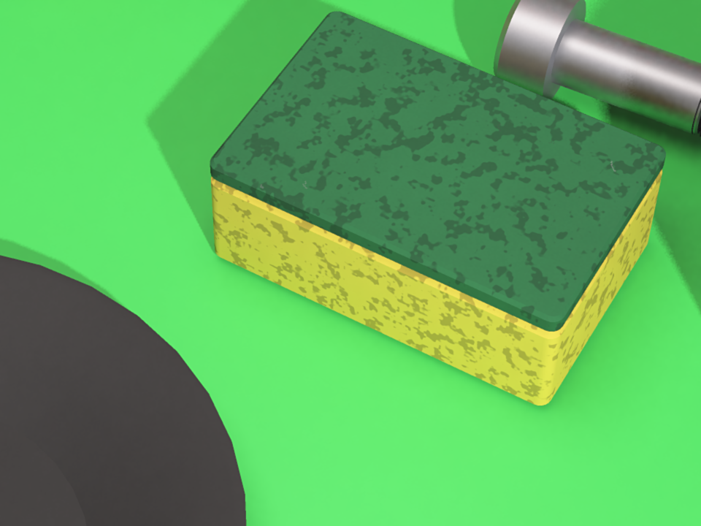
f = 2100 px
Roughly how far is the sponge seen at column 436, row 204 from the point at column 6, row 312 in the actual scene? Answer in a sentence.
=> The sponge seen at column 436, row 204 and the point at column 6, row 312 are 114 mm apart.
Roughly how far is the point at column 109, row 508 from the point at column 610, row 516 in the actual scene? Answer in a sentence.
=> The point at column 109, row 508 and the point at column 610, row 516 are 124 mm apart.
Roughly how far is the point at column 117, row 174 from the point at column 510, row 4 in the actual scene? Answer in a sentence.
=> The point at column 117, row 174 and the point at column 510, row 4 are 133 mm apart.
